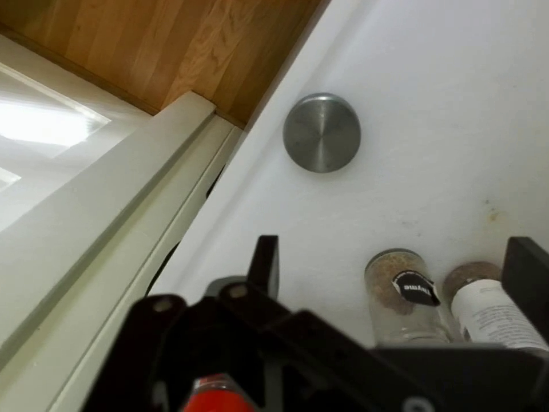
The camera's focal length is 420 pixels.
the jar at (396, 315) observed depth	207 mm
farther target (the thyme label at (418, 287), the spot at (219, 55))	the spot at (219, 55)
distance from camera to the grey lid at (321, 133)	231 mm
